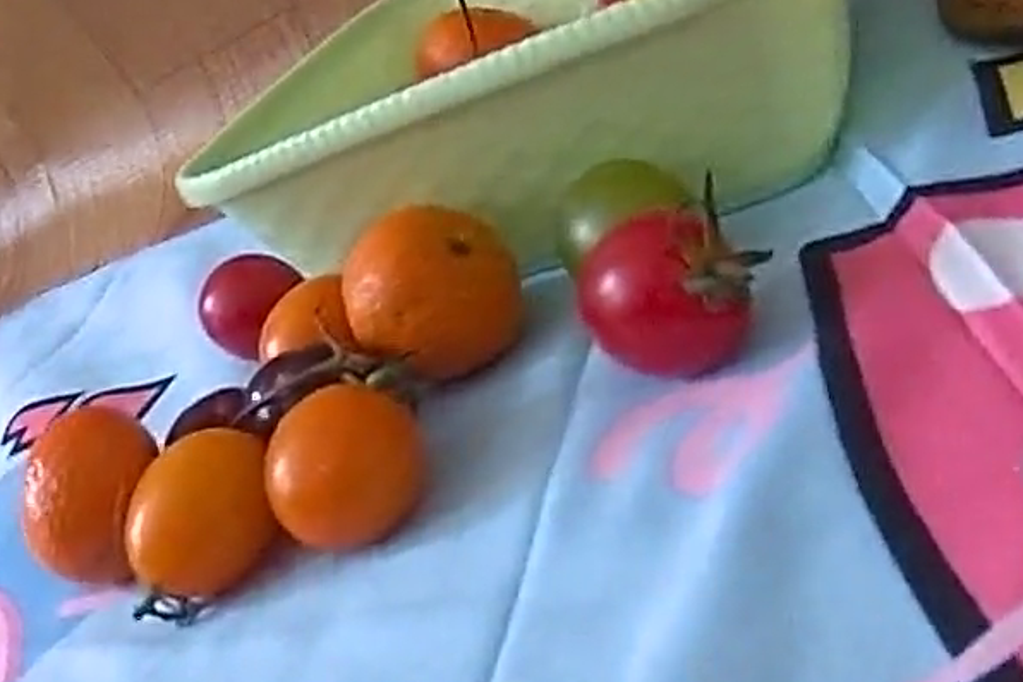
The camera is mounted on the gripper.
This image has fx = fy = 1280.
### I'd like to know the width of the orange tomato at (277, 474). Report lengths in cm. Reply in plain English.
Approximately 2.9 centimeters.

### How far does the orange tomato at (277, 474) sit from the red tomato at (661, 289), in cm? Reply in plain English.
Roughly 7.7 centimeters.

